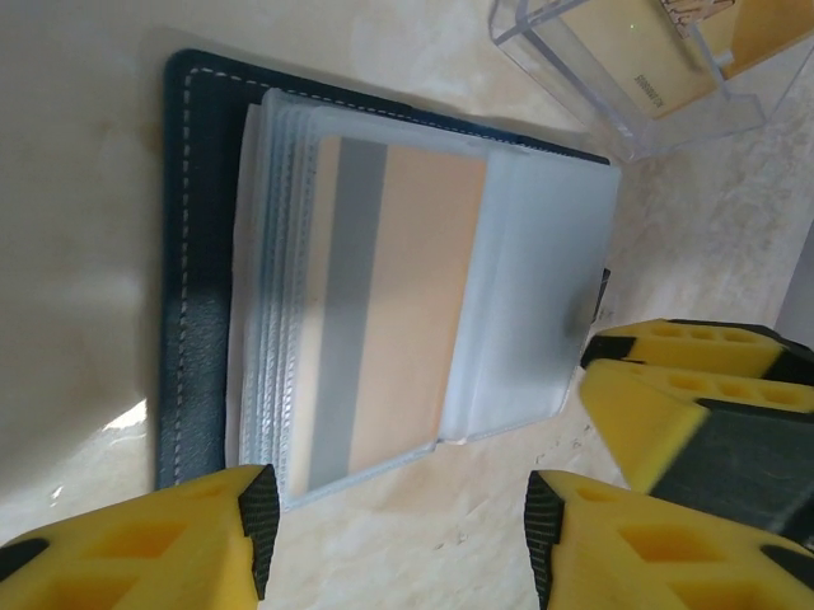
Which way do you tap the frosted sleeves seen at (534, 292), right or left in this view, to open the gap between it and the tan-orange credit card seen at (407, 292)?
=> right
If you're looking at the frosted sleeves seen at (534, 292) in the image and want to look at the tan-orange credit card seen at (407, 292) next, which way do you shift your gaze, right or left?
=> left
